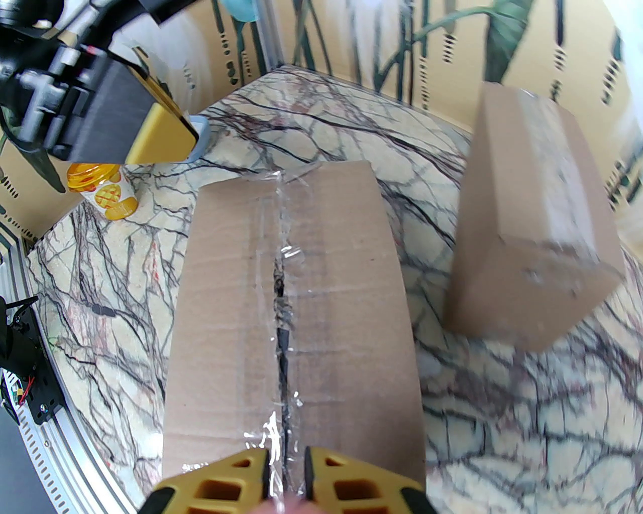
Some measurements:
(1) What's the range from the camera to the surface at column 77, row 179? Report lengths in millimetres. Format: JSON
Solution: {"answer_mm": 403}
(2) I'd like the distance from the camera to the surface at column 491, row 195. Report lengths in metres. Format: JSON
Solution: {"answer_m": 0.219}
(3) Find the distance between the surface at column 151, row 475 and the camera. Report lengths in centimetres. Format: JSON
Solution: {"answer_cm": 27.7}
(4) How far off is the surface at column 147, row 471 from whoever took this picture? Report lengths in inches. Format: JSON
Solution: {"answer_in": 11.0}
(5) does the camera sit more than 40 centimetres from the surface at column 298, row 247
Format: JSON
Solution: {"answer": false}
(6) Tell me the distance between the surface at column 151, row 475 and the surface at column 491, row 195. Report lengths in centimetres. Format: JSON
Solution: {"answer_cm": 41.3}
